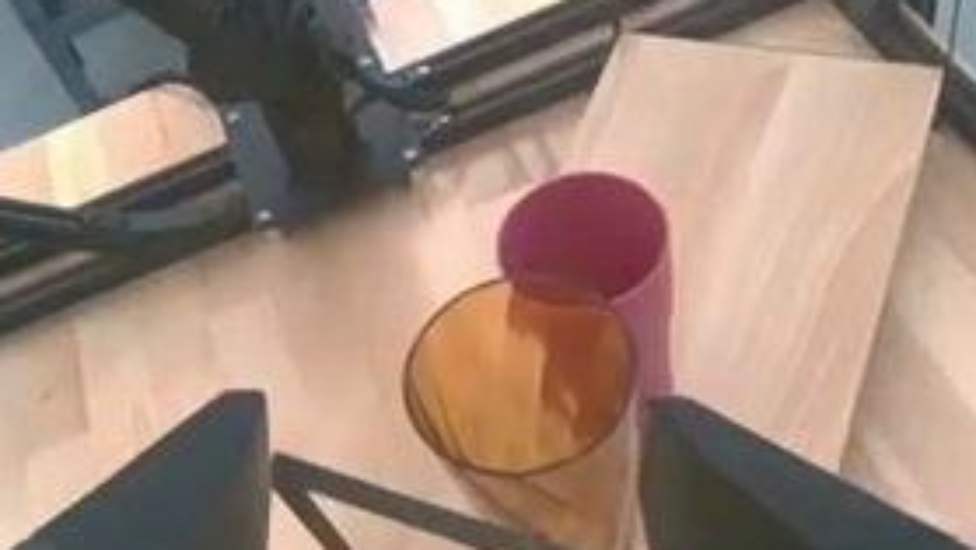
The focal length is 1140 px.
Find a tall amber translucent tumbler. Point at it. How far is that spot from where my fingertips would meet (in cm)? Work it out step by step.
Where the fingertips would meet: pixel (469, 469), depth ≈ 10.9 cm
Tall amber translucent tumbler: pixel (522, 355), depth ≈ 49.7 cm
Forward = object depth − fingertip depth = 49.7 − 10.9 = 38.8 cm
Right of the fingertips ≈ 6.1 cm
Down from the fingertips ≈ 1.7 cm
Total distance = √(forward² + right² + down²) = √(38.8² + 6.1² + 1.7²) = 39.3 cm
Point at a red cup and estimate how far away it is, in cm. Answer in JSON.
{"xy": [585, 236], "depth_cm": 52.8}
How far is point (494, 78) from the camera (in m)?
0.821
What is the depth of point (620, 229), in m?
0.520
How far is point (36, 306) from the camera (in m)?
0.812
